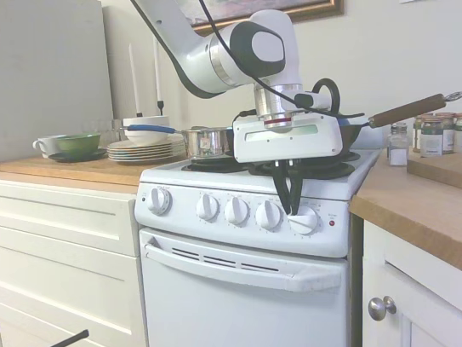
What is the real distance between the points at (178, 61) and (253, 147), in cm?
19.9
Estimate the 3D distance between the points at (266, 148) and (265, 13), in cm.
22.8
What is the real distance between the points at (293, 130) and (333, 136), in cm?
7.1
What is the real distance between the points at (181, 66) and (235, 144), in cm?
17.4
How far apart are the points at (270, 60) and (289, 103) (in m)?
0.084
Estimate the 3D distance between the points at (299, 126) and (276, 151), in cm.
6.1
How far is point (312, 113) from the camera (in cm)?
54.1
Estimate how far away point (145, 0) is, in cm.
49.0
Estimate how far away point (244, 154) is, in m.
0.625
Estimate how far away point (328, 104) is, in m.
0.556
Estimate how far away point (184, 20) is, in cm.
55.0
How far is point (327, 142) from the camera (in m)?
0.540
